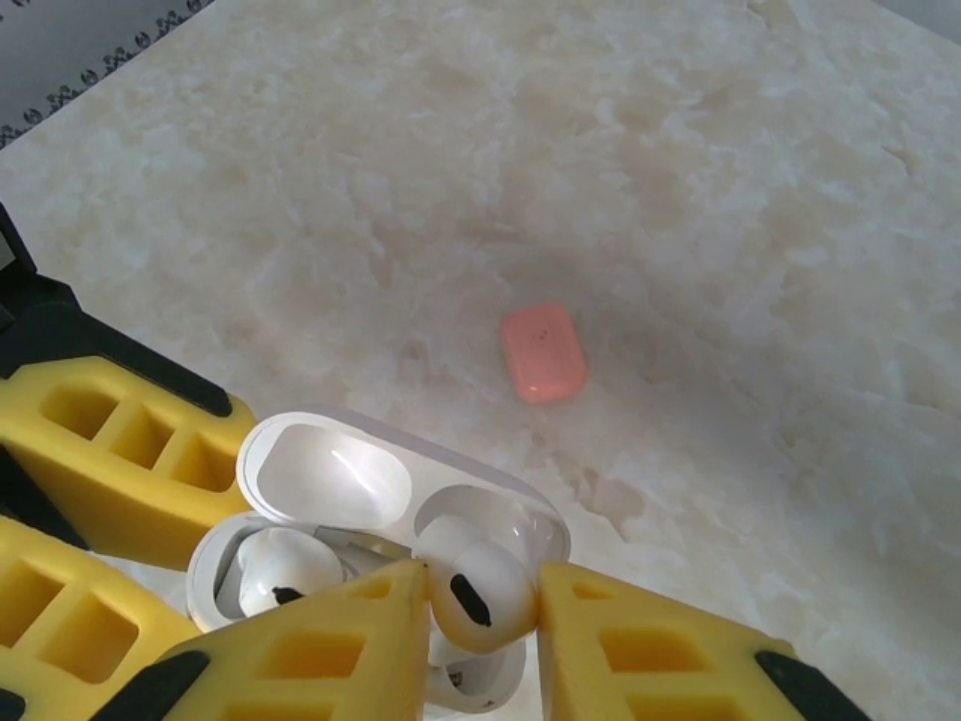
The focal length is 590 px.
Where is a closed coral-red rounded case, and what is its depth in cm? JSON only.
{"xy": [541, 350], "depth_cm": 34.6}
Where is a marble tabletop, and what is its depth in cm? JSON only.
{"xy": [721, 226], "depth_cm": 38.9}
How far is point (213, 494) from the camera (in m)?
0.106
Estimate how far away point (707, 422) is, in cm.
34.4
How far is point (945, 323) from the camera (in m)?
0.355
